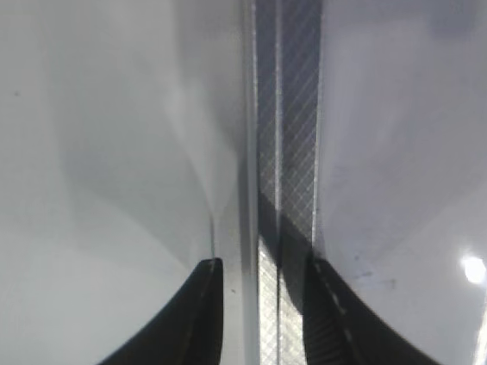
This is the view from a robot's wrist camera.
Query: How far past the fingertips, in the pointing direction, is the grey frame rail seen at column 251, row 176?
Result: The along-axis distance from the fingertips to the grey frame rail seen at column 251, row 176 works out to 15 mm.
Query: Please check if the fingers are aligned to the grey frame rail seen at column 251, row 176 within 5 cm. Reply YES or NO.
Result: YES
